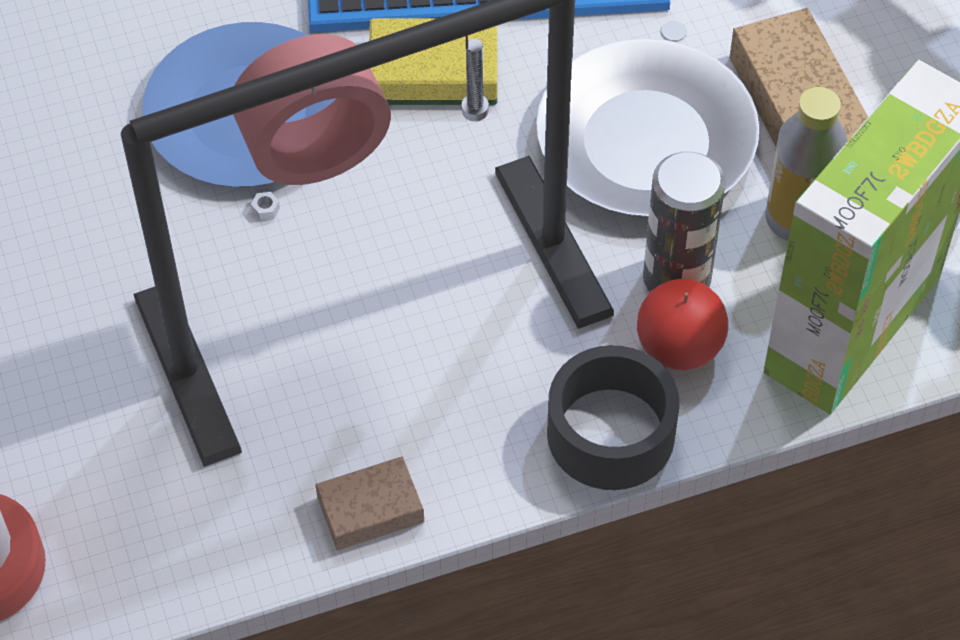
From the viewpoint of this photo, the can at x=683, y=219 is 1.66 metres away.
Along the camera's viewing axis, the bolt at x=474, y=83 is 1.57 metres out.
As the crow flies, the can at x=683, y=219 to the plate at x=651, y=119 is 0.21 metres.
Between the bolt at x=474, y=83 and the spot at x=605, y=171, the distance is 0.28 metres.
